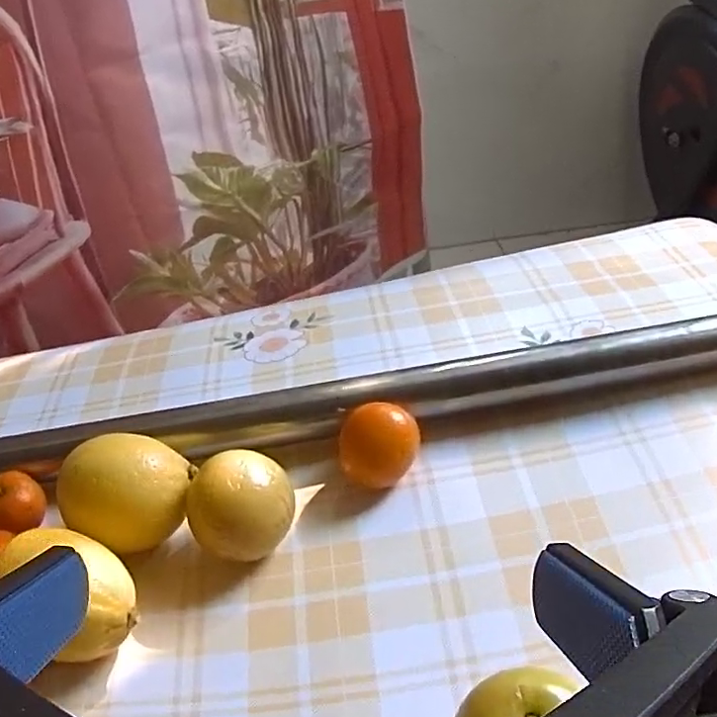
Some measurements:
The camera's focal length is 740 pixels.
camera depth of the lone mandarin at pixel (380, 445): 320 millimetres.
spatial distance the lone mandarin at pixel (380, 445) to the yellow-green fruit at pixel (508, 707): 146 millimetres.
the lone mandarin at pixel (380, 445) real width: 37 millimetres.
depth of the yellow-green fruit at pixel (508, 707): 192 millimetres.
